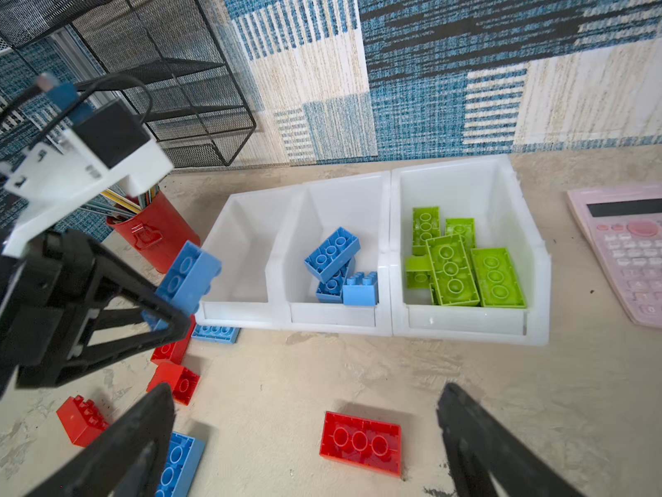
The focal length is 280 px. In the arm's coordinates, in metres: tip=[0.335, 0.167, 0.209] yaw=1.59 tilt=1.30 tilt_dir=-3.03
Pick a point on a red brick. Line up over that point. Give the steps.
Red brick: pixel (360, 443)
Spot straight below the gripper: (381, 496)
Gap right in the image ≈ -0.008 m
Gap up in the image ≈ 0.029 m
Image right, in the arm's axes = (cos(yaw), sin(yaw)) = (cos(1.59), sin(1.59)) = (-0.019, 1.000)
Image up, in the arm's axes = (-sin(yaw), cos(yaw)) = (-1.000, -0.019)
Move = gap right × image right + gap up × image up = -0.008 × (-0.019, 1.000) + 0.029 × (-1.000, -0.019) = (-0.029, -0.009) m
New position = tip + move = (0.335, 0.167) + (-0.029, -0.009) = (0.306, 0.158) m
Distance to move = √((-0.029)² + (-0.009)²) = 0.030 m
Lined up already (within 0.02 m)? 0.030 ≥ 0.02, so no
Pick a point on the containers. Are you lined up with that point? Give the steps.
Containers: pixel (465, 327)
Spot straight below the gripper: (381, 496)
Gap right in the image ≈ 0.098 m
Gap up in the image ≈ 0.096 m
Image right, in the arm's axes = (cos(yaw), sin(yaw)) = (cos(1.59), sin(1.59)) = (-0.019, 1.000)
Image up, in the arm's axes = (-sin(yaw), cos(yaw)) = (-1.000, -0.019)
Move = gap right × image right + gap up × image up = 0.098 × (-0.019, 1.000) + 0.096 × (-1.000, -0.019) = (-0.098, 0.096) m
New position = tip + move = (0.335, 0.167) + (-0.098, 0.096) = (0.237, 0.263) m
Distance to move = √((-0.098)² + 0.096²) = 0.137 m
Lined up (within 0.02 m)? 0.137 ≥ 0.02, so no
